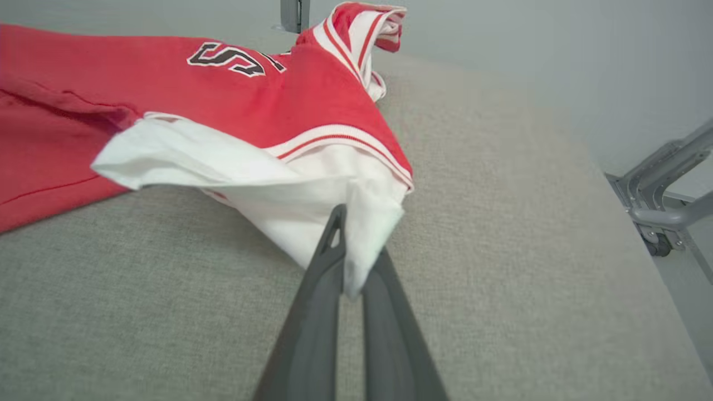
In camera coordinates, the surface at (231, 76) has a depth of eight inches.
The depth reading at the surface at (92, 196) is six inches.
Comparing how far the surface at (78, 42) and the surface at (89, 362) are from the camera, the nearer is the surface at (89, 362).
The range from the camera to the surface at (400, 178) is six inches.
